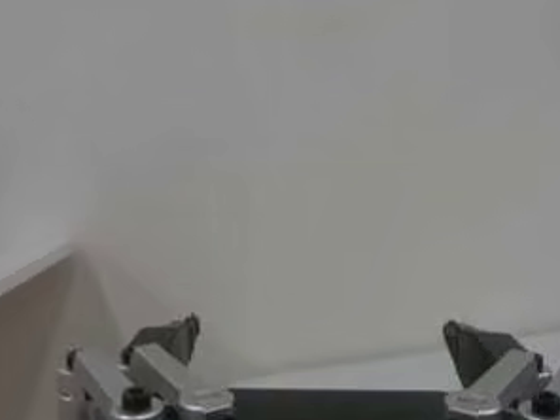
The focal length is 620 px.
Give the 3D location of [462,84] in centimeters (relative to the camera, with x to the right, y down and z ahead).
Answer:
(20.0, -13.8, 66.8)

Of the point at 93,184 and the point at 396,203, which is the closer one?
the point at 396,203

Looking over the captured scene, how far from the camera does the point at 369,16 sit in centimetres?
67.2

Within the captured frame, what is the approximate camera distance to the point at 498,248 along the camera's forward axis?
69.8 cm

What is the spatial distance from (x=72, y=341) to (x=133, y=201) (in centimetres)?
21.0

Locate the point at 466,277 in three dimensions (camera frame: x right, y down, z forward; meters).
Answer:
(0.214, 0.076, 0.711)

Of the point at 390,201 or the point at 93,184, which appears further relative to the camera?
the point at 93,184

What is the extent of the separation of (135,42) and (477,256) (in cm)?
46.8

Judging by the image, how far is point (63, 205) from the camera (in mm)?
788

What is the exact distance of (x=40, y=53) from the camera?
75.3cm

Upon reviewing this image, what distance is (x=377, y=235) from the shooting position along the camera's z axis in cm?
72.0

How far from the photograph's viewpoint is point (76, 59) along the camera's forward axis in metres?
0.746

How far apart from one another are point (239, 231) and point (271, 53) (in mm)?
212

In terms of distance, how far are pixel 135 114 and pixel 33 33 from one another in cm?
16.1

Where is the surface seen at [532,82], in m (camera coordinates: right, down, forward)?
(0.272, -0.138, 0.654)

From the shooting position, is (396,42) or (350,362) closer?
(396,42)

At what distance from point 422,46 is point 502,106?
10.9 centimetres

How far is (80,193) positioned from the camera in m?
0.780

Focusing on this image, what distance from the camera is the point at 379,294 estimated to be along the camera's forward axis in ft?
2.407

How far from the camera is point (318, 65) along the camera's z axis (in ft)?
2.275

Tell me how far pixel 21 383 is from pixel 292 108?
0.519m
